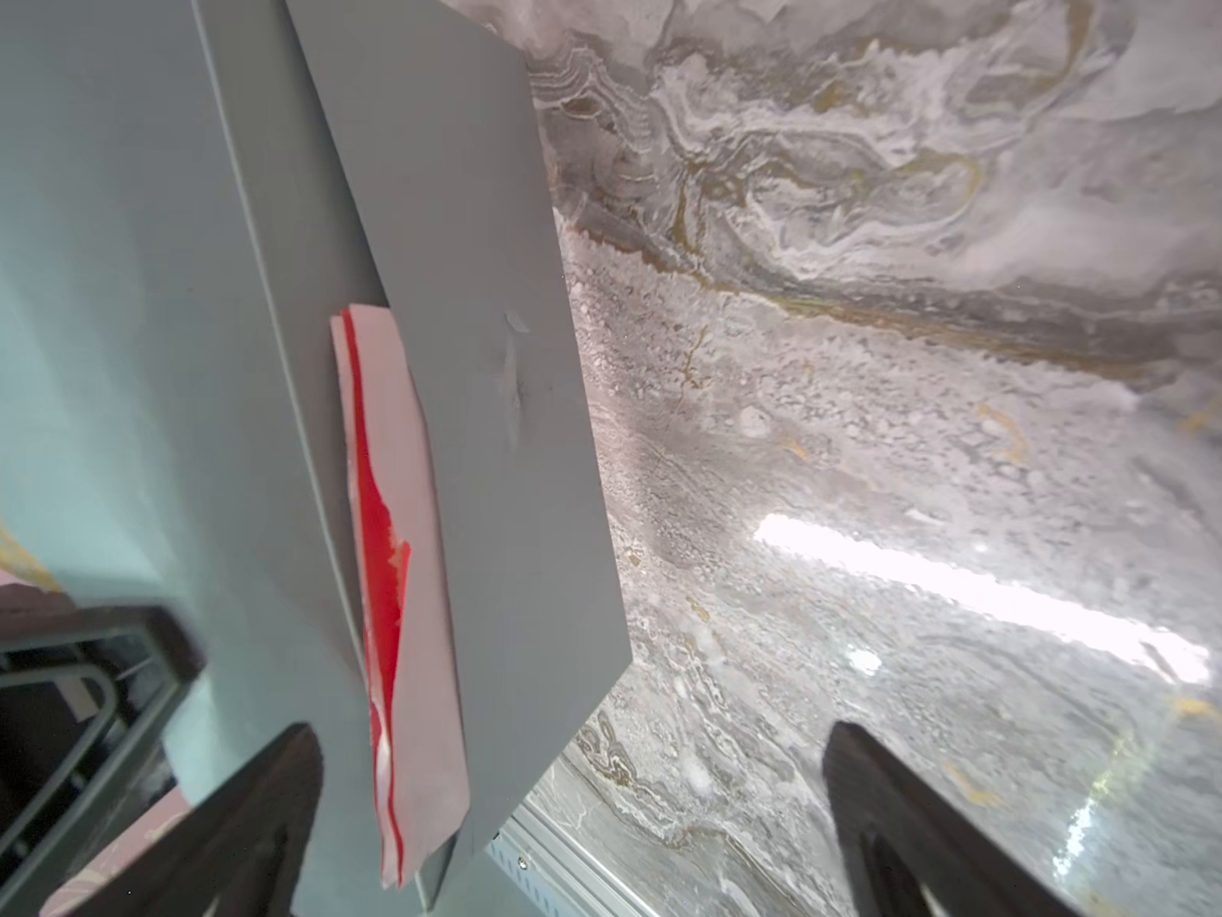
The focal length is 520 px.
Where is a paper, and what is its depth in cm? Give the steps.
Pixel: (423, 701)
Edges: (377, 307), (427, 855)
Apparent span = √((427 - 377)² + (855 - 307)²) = 550 px
True span ≈ 11.5 cm
Distance from the camera = focal length × true span / apparent span = 520 × 11.5 / 550 = 10.9 cm
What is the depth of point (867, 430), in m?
0.150
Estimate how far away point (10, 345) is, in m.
0.091
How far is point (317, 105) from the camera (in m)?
0.107
